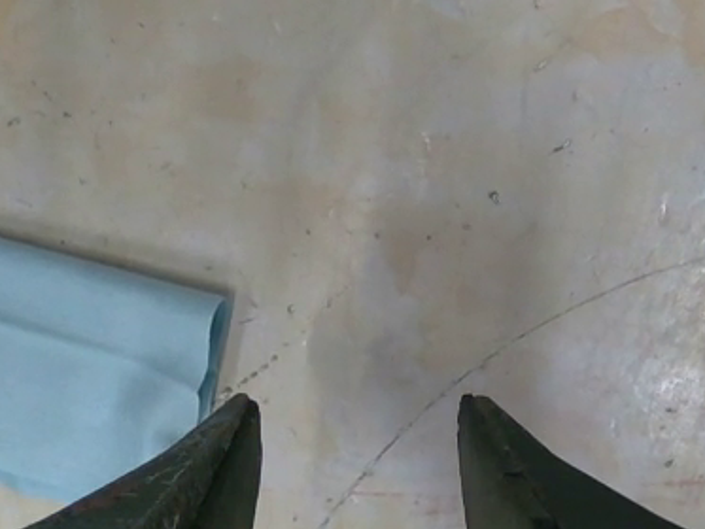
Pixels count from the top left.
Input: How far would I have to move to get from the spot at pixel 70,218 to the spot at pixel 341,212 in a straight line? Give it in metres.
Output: I get 0.069 m.
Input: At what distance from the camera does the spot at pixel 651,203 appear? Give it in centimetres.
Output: Roughly 15.6 cm.
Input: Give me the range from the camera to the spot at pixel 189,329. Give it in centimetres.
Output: About 18.3 cm.
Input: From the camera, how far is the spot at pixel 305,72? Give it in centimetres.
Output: Maybe 16.9 cm.
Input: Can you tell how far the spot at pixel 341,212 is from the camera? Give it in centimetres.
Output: It's 17.1 cm away.
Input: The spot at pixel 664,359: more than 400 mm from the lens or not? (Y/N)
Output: N
